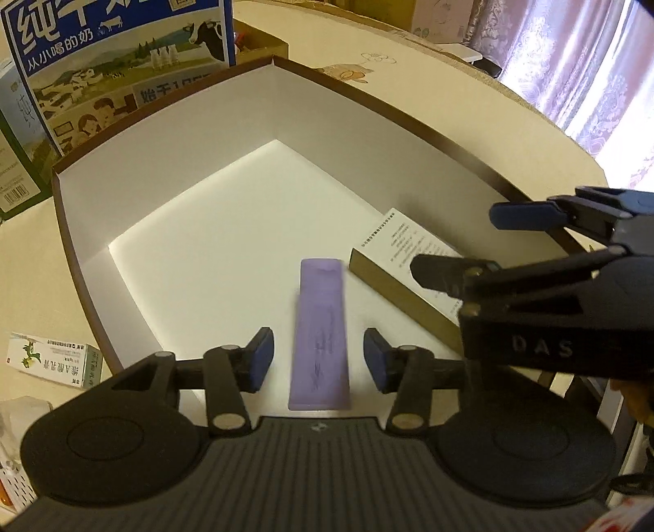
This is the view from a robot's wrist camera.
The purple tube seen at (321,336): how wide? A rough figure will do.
Close to 4 cm.
